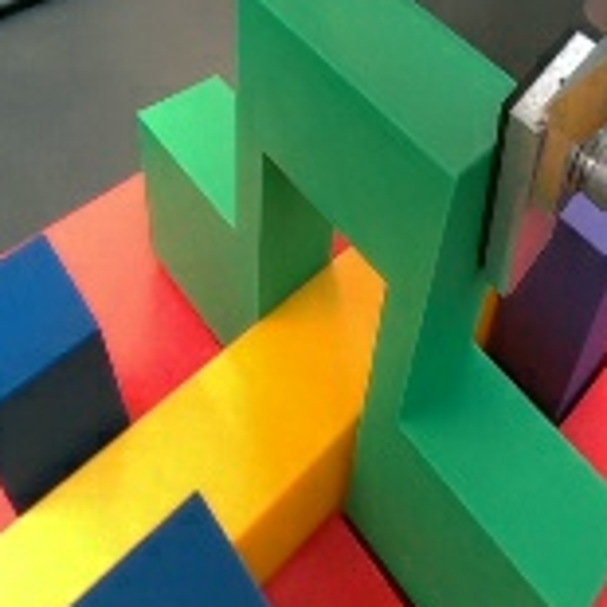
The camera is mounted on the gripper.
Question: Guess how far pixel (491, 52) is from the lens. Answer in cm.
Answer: 33.1 cm

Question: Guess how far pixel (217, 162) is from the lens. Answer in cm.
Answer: 17.9 cm

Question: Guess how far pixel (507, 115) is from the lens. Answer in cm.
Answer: 9.8 cm

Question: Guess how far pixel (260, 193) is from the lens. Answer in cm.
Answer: 15.1 cm

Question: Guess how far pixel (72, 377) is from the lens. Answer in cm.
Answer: 14.6 cm

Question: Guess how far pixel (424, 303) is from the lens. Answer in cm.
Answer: 11.5 cm

